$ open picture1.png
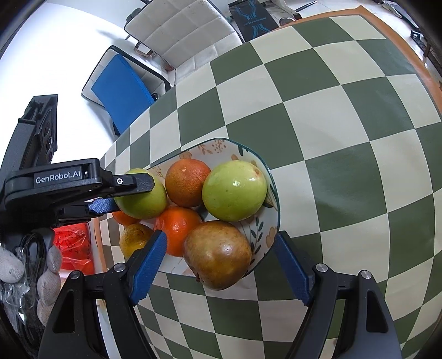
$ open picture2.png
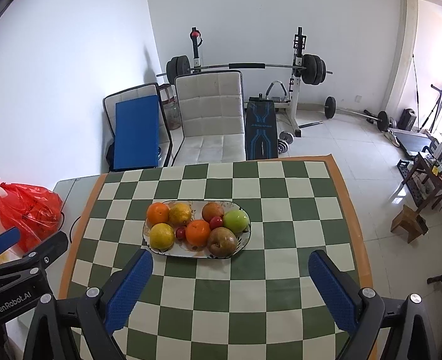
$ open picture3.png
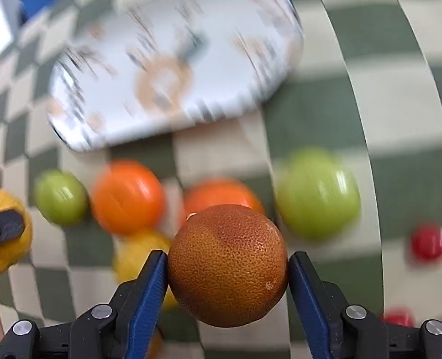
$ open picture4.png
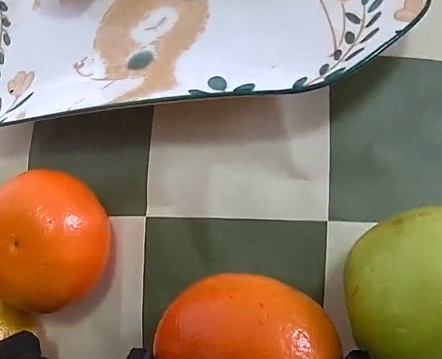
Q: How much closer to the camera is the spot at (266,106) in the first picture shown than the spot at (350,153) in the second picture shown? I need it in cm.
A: 147.0 centimetres.
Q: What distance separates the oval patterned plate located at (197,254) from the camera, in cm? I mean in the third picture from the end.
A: Around 41.5 centimetres.
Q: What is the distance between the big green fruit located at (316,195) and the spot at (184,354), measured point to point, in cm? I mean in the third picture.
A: Around 18.7 centimetres.
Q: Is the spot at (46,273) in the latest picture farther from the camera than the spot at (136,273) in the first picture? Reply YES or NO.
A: YES.
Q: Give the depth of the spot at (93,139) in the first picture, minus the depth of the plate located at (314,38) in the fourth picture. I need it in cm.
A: 61.6 centimetres.
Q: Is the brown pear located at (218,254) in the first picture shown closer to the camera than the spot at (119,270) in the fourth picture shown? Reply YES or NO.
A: YES.
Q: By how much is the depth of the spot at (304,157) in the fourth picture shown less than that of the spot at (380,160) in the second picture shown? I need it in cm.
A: 140.8 centimetres.
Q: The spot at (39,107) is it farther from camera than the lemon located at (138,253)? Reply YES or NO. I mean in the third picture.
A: YES.
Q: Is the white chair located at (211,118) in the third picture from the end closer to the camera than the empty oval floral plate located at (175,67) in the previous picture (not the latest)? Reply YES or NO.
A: NO.
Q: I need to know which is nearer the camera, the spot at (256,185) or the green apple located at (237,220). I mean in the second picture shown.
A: The green apple located at (237,220).
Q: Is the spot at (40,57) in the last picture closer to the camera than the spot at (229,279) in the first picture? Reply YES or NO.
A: NO.
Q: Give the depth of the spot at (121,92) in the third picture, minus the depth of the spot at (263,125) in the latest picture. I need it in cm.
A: 10.0 centimetres.
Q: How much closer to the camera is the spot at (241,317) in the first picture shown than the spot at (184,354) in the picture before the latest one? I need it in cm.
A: 4.6 centimetres.
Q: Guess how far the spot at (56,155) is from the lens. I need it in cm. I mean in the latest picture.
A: Around 19.3 centimetres.
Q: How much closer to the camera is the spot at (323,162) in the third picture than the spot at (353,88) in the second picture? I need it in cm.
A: 167.8 centimetres.
